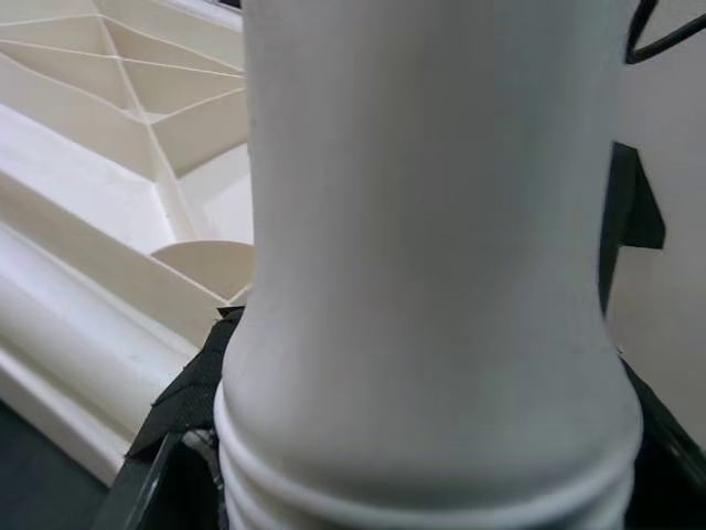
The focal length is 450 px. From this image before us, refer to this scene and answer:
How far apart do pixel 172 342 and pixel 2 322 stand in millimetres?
61

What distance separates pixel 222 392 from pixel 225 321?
1.4 cm

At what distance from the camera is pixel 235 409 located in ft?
0.206

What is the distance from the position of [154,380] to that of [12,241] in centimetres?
8.1

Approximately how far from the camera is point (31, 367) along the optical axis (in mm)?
142

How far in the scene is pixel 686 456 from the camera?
60 mm

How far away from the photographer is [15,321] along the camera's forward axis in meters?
0.141

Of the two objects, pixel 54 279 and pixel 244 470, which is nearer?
pixel 244 470

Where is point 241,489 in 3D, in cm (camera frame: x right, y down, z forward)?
(-1.6, 3.1, 6.0)

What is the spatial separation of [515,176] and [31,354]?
0.154m

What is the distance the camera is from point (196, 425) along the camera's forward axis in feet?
0.204

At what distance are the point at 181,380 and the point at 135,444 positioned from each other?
11mm

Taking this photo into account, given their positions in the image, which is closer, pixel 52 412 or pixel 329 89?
pixel 329 89

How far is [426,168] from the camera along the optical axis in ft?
0.183

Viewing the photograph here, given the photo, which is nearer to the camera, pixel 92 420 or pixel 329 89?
pixel 329 89

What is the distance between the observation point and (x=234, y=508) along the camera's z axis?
6.1 cm

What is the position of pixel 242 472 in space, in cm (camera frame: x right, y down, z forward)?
(-1.5, 2.8, 6.0)

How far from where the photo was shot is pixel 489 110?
54 millimetres

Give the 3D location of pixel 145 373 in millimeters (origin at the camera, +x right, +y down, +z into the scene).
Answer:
(-60, 31, 127)

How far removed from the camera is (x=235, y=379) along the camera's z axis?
65 mm
